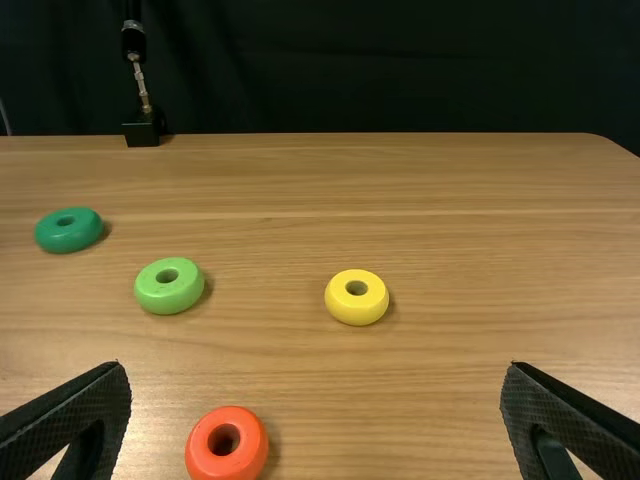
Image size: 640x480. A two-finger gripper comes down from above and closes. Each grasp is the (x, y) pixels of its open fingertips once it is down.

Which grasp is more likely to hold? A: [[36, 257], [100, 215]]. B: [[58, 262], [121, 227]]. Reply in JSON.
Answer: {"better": "A", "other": "slips"}

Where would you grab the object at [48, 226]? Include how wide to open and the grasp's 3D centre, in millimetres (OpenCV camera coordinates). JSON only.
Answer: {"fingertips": [[26, 250], [114, 221]], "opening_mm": 80, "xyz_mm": [-237, -7, 379]}

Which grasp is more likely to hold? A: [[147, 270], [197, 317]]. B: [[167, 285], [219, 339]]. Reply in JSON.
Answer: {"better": "A", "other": "finger_hits_object"}

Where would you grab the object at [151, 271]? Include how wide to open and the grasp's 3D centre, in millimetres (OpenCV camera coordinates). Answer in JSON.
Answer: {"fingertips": [[123, 306], [216, 278]], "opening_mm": 74, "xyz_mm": [-115, 41, 315]}

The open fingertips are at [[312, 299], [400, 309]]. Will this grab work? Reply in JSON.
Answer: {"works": true}

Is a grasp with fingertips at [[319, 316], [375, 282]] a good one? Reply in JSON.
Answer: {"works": true}

